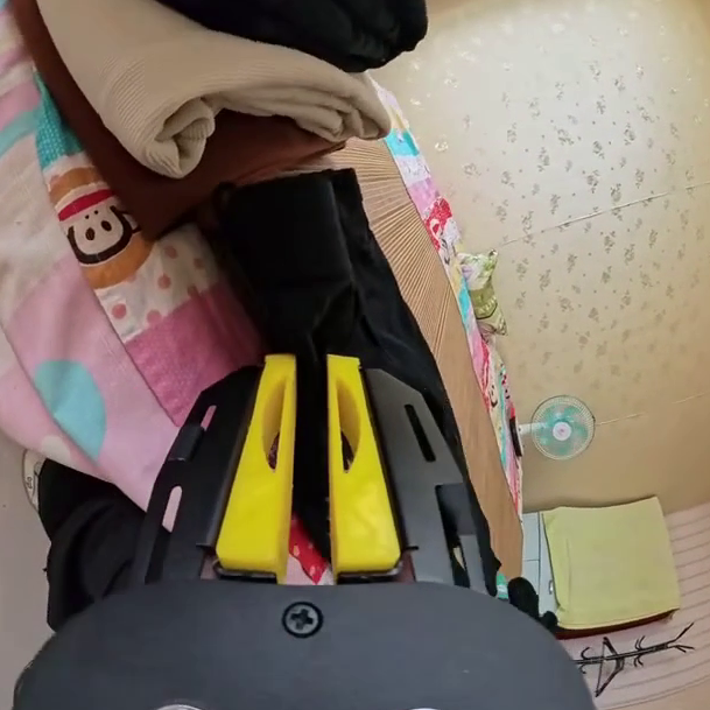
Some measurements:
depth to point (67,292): 15.0 cm
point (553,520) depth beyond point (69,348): 225.6 cm
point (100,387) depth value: 16.6 cm
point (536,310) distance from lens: 187.9 cm
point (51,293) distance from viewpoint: 14.6 cm
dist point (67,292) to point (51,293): 1.2 cm
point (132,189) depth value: 16.1 cm
